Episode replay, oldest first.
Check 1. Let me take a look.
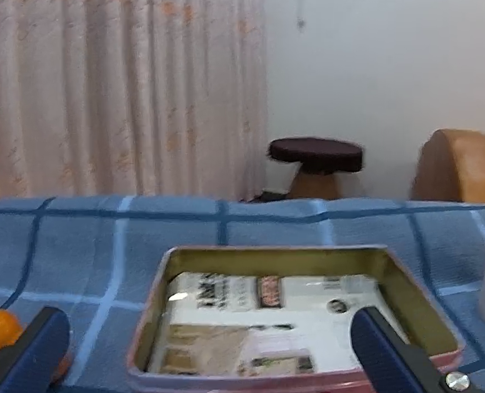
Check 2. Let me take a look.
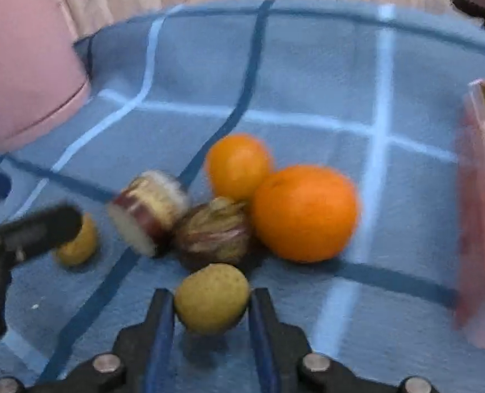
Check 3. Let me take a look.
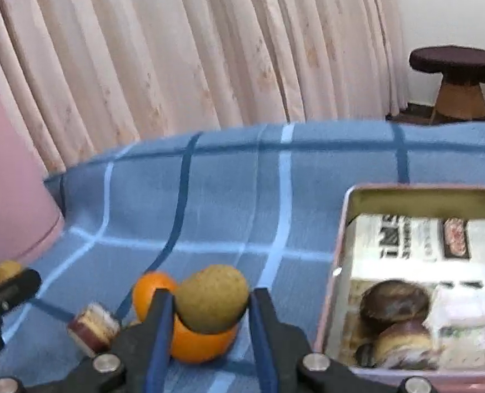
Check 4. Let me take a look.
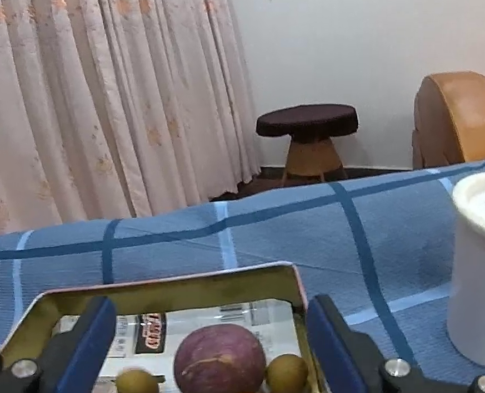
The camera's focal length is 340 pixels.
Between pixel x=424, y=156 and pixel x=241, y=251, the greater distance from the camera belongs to pixel x=424, y=156.
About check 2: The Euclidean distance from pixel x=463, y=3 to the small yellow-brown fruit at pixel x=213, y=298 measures 1.99 m.
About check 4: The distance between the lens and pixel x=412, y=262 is 0.24 m.
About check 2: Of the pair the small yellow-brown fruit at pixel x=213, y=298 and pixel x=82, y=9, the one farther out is pixel x=82, y=9.
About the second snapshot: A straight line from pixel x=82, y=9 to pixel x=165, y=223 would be 0.90 m long.
